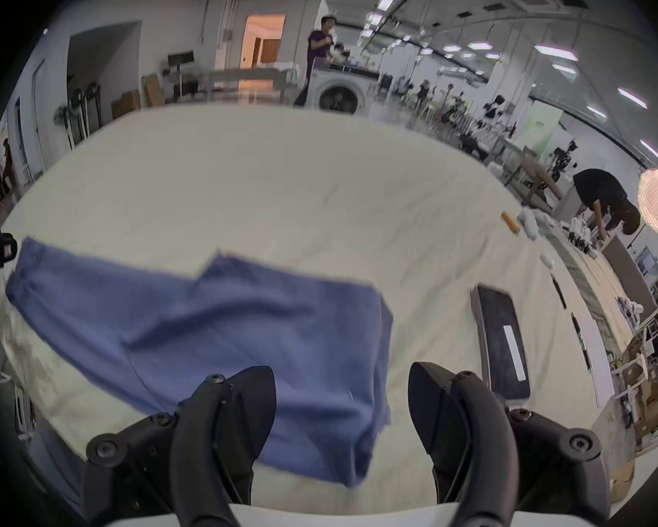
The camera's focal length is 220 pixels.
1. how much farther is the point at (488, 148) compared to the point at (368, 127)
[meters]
2.779 m.
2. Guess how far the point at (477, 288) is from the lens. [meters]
0.258 m.
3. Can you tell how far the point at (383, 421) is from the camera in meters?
0.156 m.
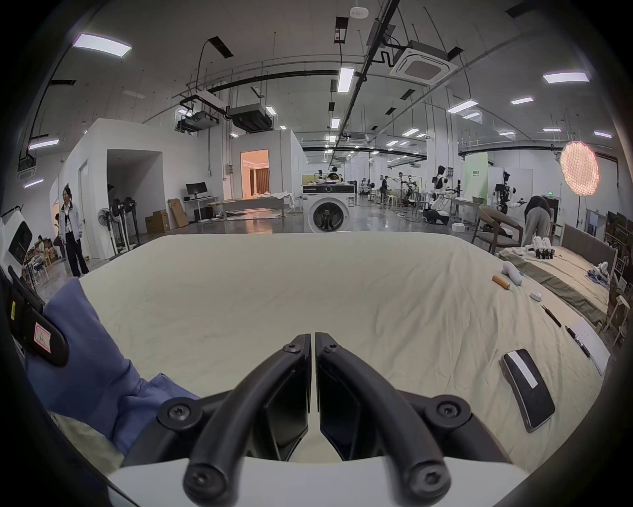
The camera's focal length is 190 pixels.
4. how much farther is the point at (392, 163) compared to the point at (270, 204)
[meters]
4.942 m.
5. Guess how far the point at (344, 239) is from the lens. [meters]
0.866 m.
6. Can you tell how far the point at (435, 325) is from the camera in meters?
0.305 m.
